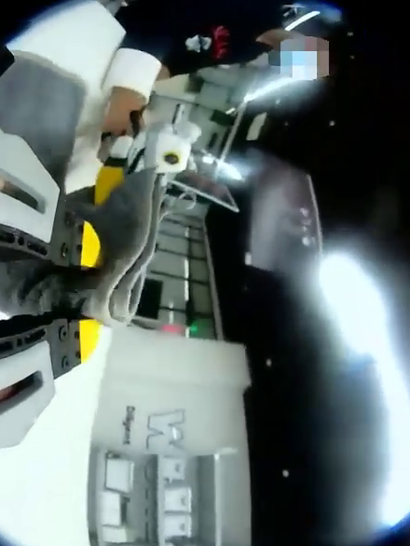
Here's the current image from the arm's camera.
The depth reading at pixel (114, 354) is 2.15 metres.
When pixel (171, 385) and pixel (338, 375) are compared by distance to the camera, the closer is pixel (338, 375).
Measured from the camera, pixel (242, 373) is 2.58 metres away.
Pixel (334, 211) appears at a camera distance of 2.00 metres.
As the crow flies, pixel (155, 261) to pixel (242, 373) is 3.18 metres.
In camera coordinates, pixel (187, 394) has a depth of 2.25 metres.
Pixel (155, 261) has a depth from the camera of 4.60 metres.
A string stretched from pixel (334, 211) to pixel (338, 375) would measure 1.88 metres.
